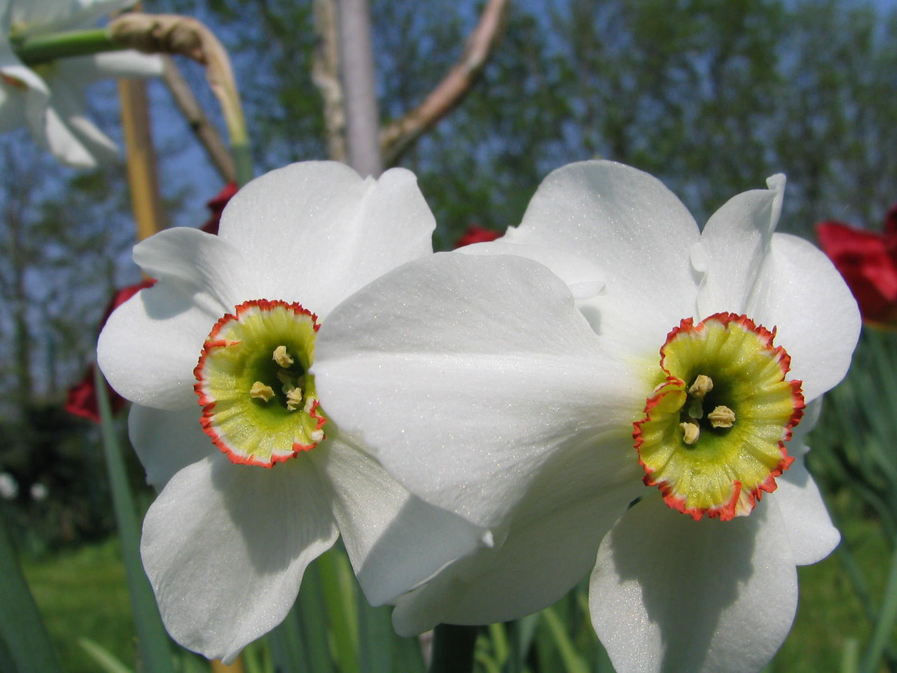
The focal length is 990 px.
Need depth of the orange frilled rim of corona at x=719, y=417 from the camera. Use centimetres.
I'd estimate 12.3 cm.
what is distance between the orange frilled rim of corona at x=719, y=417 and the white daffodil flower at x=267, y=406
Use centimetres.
5.7 cm
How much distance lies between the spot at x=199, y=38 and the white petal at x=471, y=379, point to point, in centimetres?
The distance is about 10.1 cm.
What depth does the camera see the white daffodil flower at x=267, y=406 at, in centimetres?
It's about 12.8 cm away.
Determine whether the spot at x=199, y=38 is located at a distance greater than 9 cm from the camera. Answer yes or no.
yes
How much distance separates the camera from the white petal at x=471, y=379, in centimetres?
Approximately 11.1 cm.
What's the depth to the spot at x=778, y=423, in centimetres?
Somewhere near 12.2 cm.
